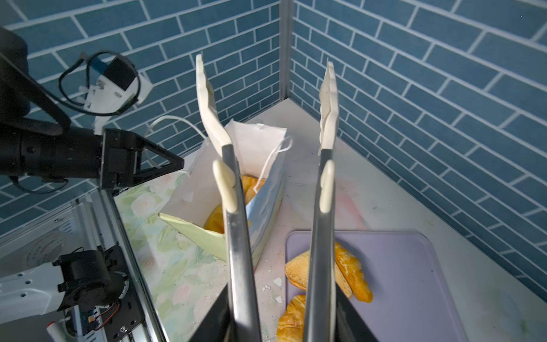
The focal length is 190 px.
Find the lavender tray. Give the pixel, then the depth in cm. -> (414,266), 48.7 cm
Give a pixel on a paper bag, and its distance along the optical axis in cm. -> (260,142), 38.8 cm
